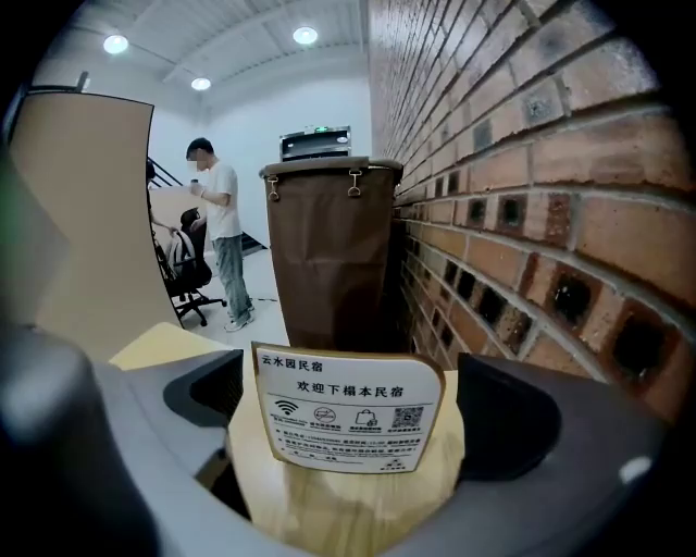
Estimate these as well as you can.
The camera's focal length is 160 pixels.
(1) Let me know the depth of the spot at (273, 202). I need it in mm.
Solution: 421 millimetres
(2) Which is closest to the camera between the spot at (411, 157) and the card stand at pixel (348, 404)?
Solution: The card stand at pixel (348, 404)
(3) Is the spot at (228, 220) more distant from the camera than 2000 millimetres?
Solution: No
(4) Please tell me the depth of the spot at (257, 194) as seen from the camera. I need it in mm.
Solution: 3926 millimetres
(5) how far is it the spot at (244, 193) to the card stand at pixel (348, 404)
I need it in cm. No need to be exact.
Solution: 537 centimetres
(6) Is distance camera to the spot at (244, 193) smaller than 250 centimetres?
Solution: No
